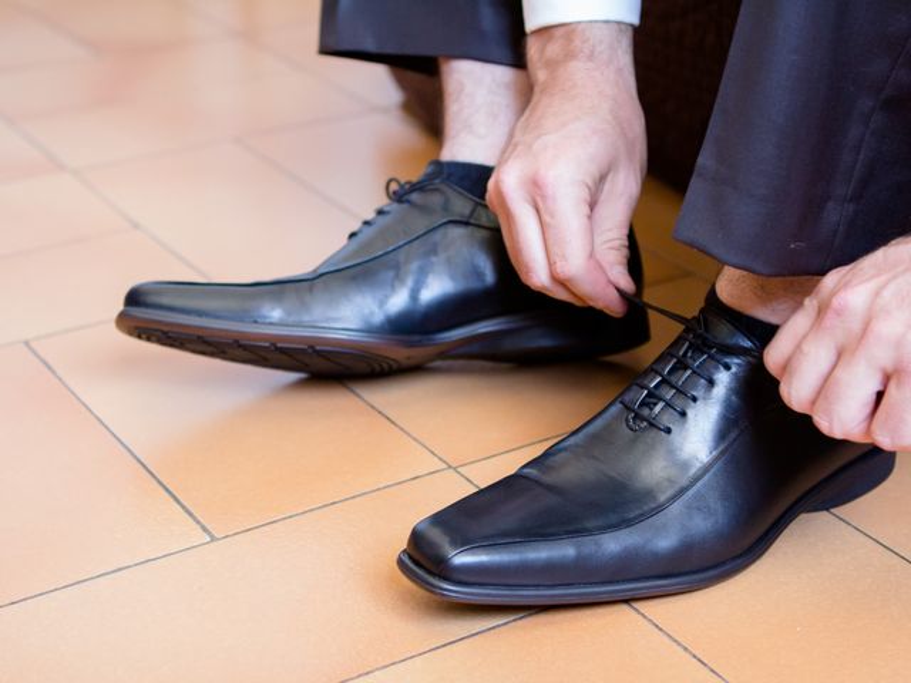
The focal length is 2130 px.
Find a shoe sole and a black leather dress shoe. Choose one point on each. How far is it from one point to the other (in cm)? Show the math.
Shoe sole: at (382, 346), depth ≈ 120.8 cm
Black leather dress shoe: at (386, 300), depth ≈ 120.5 cm
Gap in the image plane ≈ 2.6 cm
Depth gap = 120.8 − 120.5 = 0.3 cm
Distance = √(gap in the image plane² + depth gap²) = √(2.6² + 0.3²) = 2.6 cm
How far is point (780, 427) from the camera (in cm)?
106.4
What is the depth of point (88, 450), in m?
1.179
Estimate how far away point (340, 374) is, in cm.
124.3
